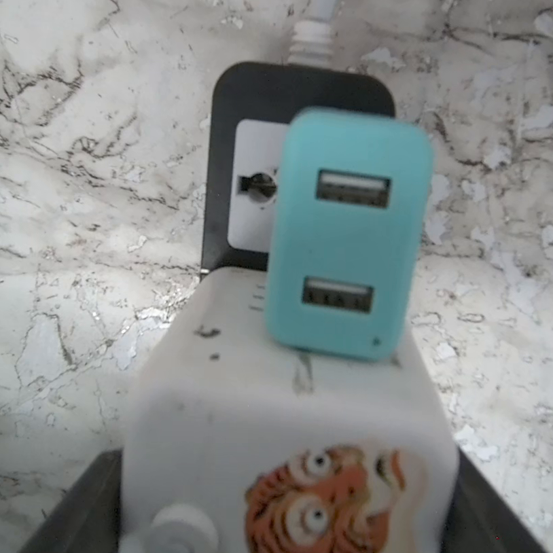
The teal plug at [356, 162] — real length?
a) 0.059m b) 0.041m c) 0.029m
b)

The teal plug at [356, 162] width?
a) 0.026m b) 0.013m
a)

The teal plug at [356, 162] — depth?
a) 0.080m b) 0.172m c) 0.367m
a)

